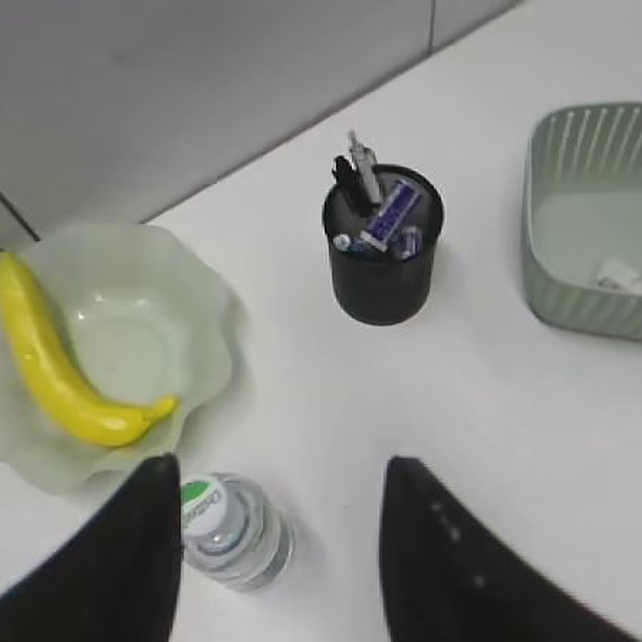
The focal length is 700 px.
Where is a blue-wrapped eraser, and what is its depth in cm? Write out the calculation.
Location: (401, 200)
Endpoints: (371, 245), (409, 184)
Apparent size = √((409 − 371)² + (245 − 184)²) = 72 px
Actual size ≈ 5.3 cm
Depth = focal length × actual size / apparent size = 700 × 5.3 / 72 = 51.5 cm
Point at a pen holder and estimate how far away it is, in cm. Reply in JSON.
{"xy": [379, 290], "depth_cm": 50.8}
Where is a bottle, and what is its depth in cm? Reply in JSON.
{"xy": [239, 542], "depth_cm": 38.0}
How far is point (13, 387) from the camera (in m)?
0.550
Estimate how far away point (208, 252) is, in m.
0.621
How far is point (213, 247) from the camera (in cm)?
62.1
